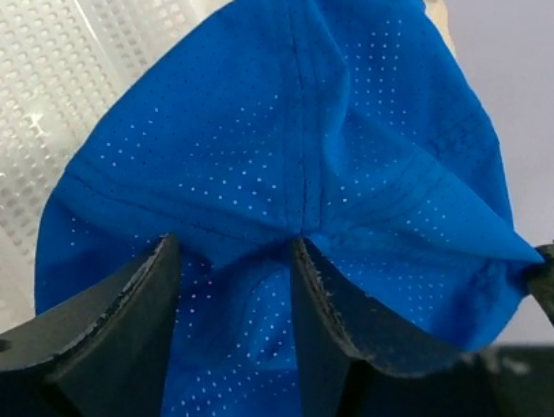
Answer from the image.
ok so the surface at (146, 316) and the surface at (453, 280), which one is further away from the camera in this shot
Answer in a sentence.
As for the surface at (146, 316) and the surface at (453, 280), the farther away is the surface at (453, 280).
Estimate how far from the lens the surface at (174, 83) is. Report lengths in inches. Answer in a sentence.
The image puts the surface at (174, 83) at a depth of 6.5 inches.
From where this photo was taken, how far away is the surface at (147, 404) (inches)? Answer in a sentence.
The depth at the surface at (147, 404) is 4.2 inches.
